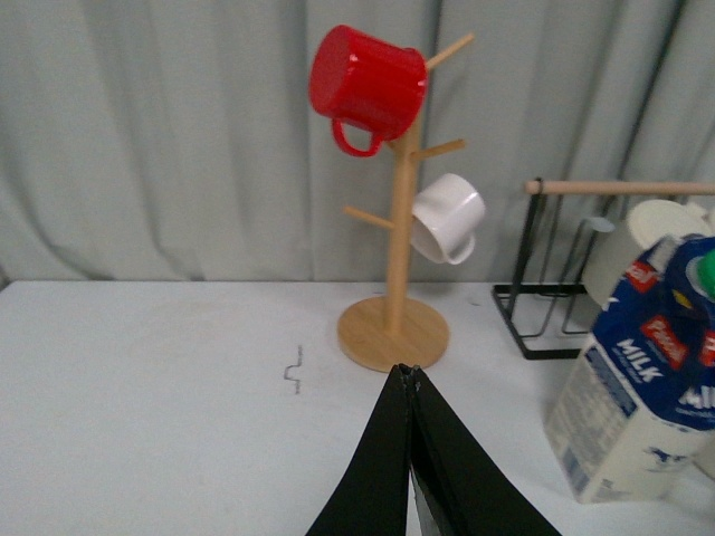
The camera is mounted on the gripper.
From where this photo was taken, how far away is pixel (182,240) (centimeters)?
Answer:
That's 54.3 centimeters.
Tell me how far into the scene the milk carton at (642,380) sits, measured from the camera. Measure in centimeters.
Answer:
About 29.2 centimeters.
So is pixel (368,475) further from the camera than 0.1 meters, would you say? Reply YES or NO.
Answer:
NO.
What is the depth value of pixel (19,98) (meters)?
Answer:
0.437 meters or so.
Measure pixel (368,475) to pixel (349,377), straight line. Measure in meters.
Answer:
About 0.395 meters.
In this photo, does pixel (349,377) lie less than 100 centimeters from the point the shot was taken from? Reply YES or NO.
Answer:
YES.
